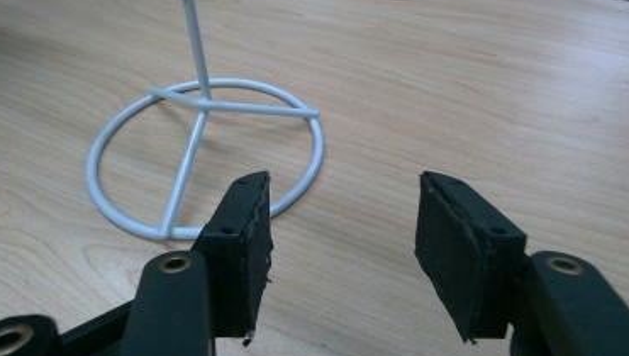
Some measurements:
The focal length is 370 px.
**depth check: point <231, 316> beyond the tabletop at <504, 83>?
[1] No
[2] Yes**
[1]

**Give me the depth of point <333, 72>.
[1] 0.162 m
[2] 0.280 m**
[2]

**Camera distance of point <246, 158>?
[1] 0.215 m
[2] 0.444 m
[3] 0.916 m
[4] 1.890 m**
[1]

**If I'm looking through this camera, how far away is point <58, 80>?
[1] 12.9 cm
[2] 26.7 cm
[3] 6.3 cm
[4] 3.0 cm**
[2]

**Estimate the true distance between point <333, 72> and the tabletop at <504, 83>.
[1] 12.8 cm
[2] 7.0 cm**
[1]

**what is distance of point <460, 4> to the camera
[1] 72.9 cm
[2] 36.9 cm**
[2]

